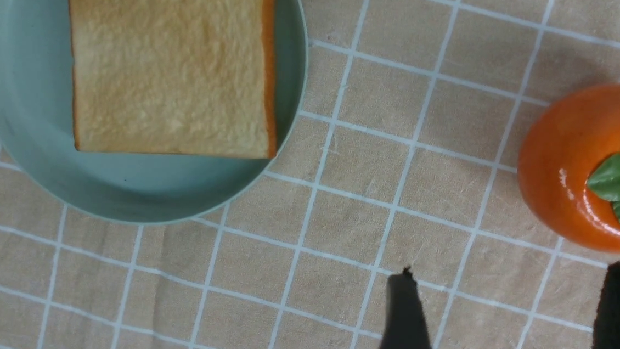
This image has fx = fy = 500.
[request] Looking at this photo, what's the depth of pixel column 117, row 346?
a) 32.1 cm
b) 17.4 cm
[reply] a) 32.1 cm
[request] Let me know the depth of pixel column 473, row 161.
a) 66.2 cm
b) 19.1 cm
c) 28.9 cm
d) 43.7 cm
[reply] c) 28.9 cm
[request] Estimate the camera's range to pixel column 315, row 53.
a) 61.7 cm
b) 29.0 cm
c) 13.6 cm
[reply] b) 29.0 cm
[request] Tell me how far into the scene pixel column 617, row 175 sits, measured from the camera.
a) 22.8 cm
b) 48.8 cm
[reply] a) 22.8 cm
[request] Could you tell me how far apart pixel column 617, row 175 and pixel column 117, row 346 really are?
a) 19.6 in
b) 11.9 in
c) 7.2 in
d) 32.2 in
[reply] b) 11.9 in
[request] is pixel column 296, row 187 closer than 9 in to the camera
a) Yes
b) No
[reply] b) No
